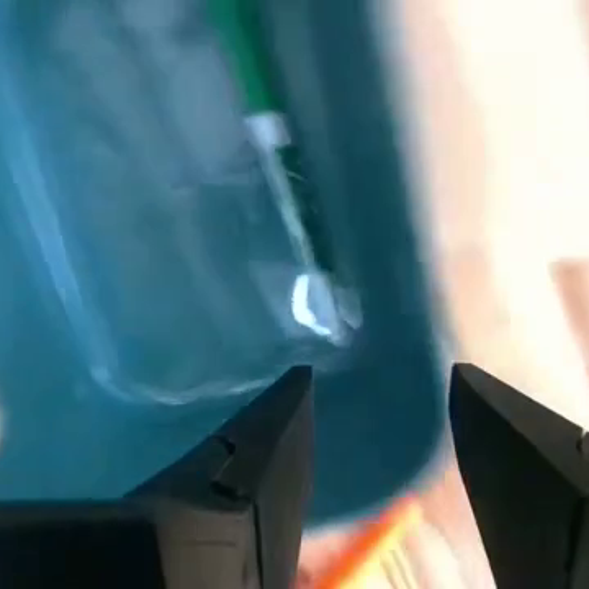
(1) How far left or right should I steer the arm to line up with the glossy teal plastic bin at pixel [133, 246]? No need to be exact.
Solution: 0.09 meters left
